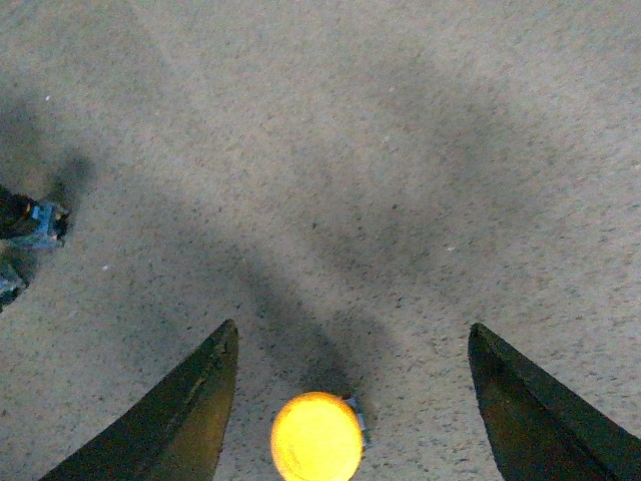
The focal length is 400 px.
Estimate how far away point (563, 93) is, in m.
0.299
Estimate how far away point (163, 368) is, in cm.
26.5
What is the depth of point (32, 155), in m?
0.341
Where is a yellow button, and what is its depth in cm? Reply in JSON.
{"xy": [316, 438], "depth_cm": 16.9}
